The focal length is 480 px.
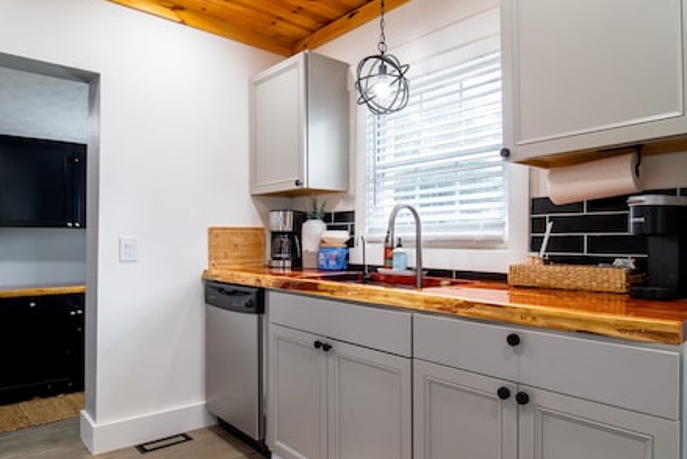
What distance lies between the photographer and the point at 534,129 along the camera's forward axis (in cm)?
175

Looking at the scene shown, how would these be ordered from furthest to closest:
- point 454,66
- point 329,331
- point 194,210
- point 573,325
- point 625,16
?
point 194,210 > point 454,66 > point 329,331 > point 625,16 > point 573,325

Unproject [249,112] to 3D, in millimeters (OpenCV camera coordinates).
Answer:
(-633, -784, 3302)

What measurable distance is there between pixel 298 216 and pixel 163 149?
3.07ft

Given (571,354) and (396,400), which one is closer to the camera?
(571,354)

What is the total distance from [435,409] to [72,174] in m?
3.94

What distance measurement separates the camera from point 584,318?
123 cm

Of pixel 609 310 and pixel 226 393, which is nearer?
pixel 609 310

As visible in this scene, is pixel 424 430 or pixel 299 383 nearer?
pixel 424 430

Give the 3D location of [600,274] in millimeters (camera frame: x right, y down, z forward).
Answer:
(897, 161, 1688)

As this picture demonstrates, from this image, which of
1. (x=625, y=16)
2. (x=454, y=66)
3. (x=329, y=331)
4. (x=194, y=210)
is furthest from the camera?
(x=194, y=210)

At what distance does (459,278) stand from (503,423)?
1.04 meters

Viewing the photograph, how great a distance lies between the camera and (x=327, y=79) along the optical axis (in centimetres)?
296

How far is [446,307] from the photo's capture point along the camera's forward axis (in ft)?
5.15

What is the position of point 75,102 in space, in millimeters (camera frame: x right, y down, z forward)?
(-2059, -967, 3772)

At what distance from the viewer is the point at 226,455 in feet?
8.44

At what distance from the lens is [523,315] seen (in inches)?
53.4

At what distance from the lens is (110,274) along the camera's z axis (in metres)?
2.70

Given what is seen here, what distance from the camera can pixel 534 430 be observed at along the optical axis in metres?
1.33

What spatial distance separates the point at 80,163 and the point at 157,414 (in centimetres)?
257

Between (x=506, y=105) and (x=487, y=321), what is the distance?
2.79 feet

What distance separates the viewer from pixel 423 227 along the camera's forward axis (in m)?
2.60

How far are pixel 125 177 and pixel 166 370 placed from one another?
1160 mm
